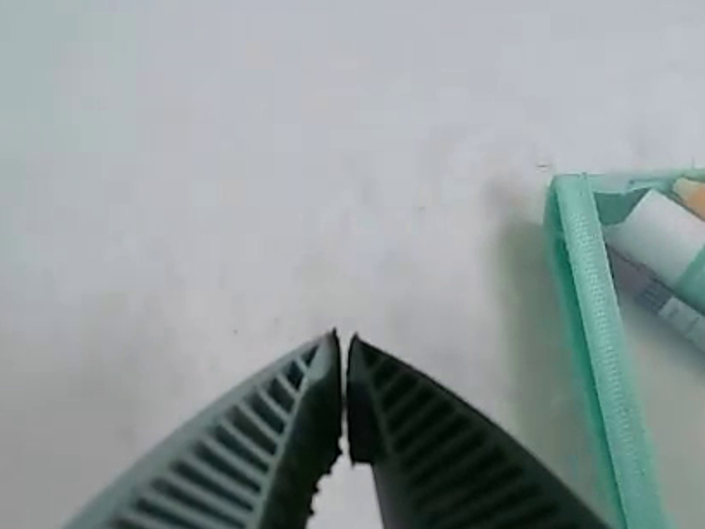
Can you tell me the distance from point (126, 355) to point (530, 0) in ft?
0.64

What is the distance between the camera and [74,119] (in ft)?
0.92

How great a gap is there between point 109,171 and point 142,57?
0.05 meters

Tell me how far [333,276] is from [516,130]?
8.3 centimetres

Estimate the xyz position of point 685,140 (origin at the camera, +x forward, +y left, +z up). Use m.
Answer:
(0.260, -0.114, 0.042)

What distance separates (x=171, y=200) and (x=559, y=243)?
129mm

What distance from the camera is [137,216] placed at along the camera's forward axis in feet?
0.86

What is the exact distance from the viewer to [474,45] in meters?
0.28

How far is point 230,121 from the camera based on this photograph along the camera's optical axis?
0.28m

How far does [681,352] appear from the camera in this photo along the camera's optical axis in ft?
0.75

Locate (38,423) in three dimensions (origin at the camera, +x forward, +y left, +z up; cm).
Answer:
(23.3, 9.0, -4.5)

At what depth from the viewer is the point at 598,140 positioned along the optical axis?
26.2 centimetres

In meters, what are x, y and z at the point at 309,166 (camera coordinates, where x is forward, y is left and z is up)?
(0.265, 0.015, 0.034)

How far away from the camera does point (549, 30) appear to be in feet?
0.93

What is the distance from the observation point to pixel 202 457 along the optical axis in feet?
0.34

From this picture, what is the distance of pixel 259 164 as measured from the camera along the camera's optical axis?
266 millimetres

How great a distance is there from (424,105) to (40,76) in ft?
0.47

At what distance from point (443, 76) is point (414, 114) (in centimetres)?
2.0
